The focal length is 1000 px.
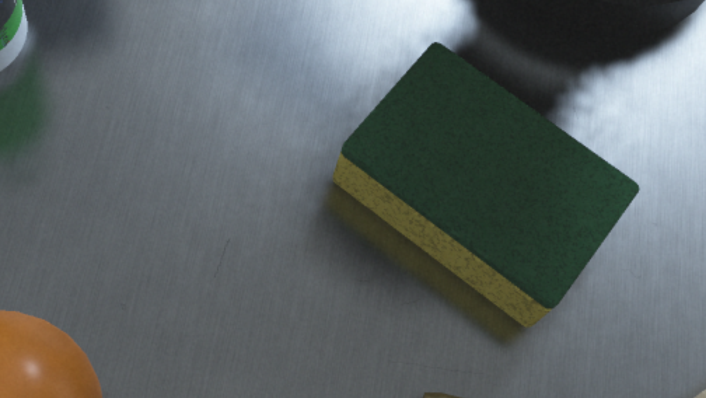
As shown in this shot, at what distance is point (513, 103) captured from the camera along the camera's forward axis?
0.448 m

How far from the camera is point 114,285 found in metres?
0.423

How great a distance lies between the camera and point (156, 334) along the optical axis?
1.371ft

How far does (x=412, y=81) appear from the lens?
445mm

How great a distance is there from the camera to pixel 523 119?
446 millimetres

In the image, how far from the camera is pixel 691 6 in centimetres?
50.3

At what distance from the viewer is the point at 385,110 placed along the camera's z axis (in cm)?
43.7

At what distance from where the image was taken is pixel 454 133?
438 mm

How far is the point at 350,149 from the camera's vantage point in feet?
1.402
